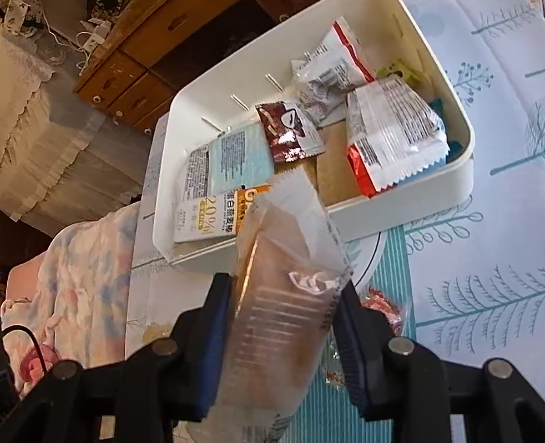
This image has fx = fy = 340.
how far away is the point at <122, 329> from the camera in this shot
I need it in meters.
0.704 m
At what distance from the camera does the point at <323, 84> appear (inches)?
13.1 in
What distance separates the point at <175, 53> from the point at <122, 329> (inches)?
41.6 in
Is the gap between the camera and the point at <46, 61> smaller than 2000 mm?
yes
